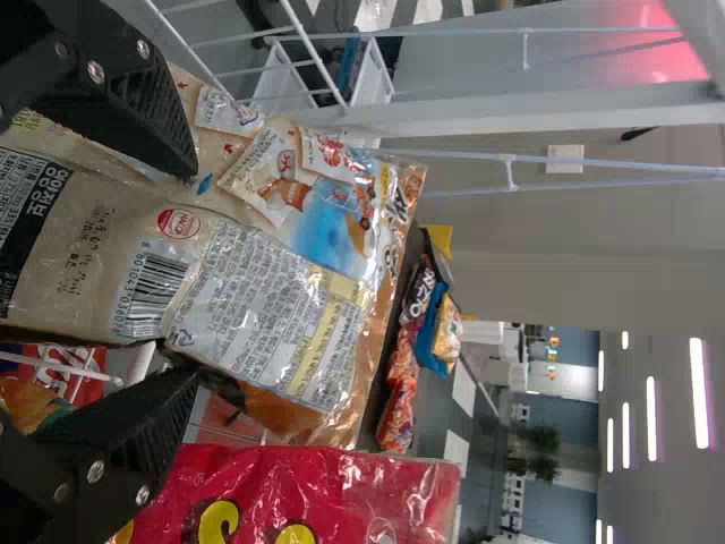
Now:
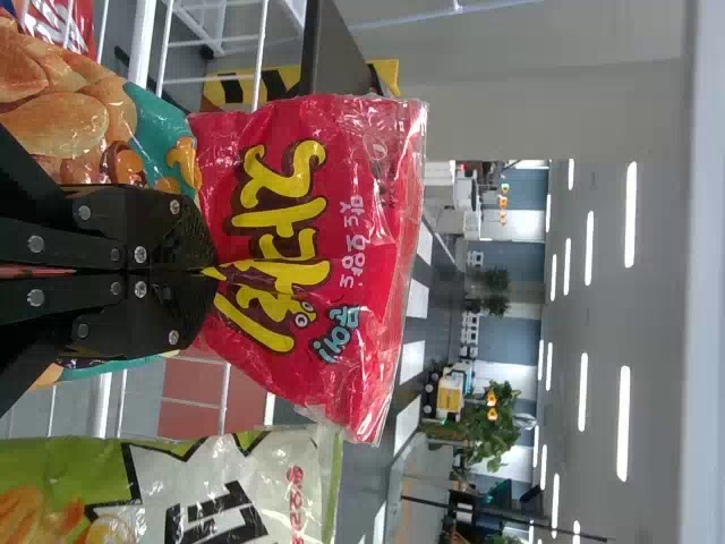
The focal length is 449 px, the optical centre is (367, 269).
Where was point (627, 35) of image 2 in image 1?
[686, 222]
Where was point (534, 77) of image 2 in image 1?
[589, 254]
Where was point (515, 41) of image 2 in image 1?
[569, 218]
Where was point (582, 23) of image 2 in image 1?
[638, 207]
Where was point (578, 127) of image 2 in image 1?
[637, 302]
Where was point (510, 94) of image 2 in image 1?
[564, 267]
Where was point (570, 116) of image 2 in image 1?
[628, 291]
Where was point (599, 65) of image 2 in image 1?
[659, 248]
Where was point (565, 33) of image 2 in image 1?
[621, 215]
